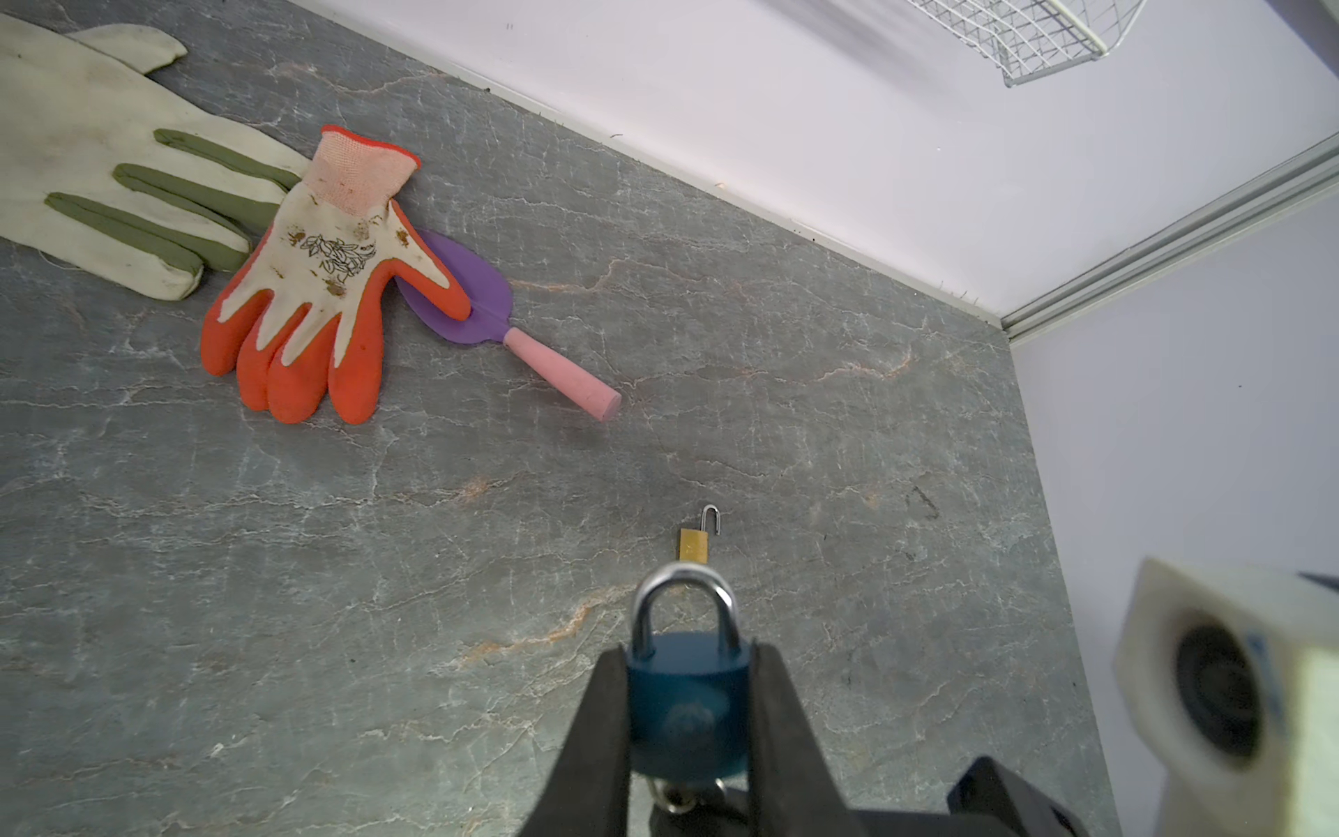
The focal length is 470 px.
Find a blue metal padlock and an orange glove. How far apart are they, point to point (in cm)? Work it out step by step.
Blue metal padlock: at (685, 667), depth ≈ 8.3 cm
Orange glove: at (295, 315), depth ≈ 30.8 cm
Gap in the image plane ≈ 27.2 cm
Depth gap = 30.8 - 8.3 = 22.5 cm
Total distance = √(gap in the image plane² + depth gap²) = √(27.2² + 22.5²) = 35.3 cm
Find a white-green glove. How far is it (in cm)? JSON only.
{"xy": [137, 181], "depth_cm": 30.5}
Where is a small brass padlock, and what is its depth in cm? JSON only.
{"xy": [690, 536], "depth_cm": 38.4}
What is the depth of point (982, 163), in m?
0.536
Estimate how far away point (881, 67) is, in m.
0.458
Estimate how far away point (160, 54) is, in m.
0.340
